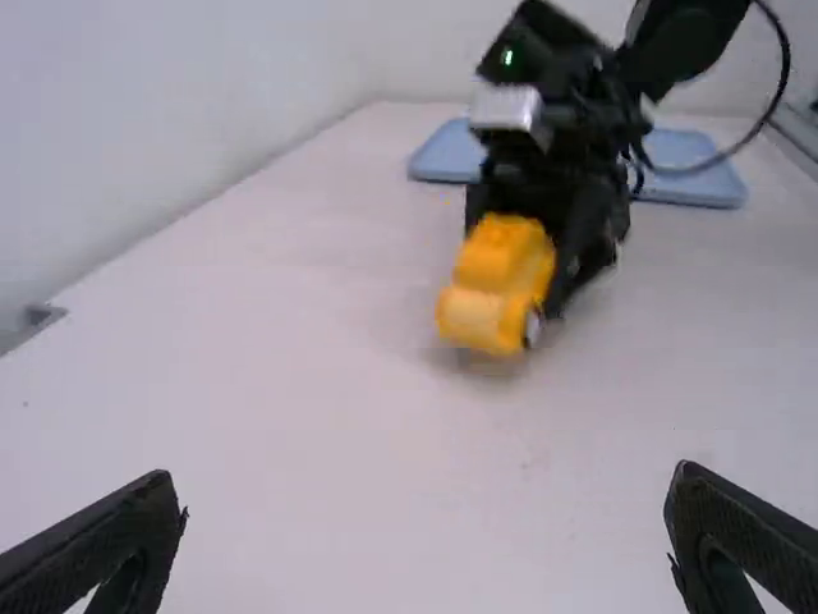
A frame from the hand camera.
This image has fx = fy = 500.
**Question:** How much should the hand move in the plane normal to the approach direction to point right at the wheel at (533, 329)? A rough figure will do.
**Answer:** 6 centimetres right; 6 centimetres down

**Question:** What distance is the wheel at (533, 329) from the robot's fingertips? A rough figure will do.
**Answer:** 20 centimetres

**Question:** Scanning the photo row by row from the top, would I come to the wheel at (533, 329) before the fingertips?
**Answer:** yes

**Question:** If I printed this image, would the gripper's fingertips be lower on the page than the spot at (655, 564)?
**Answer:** no

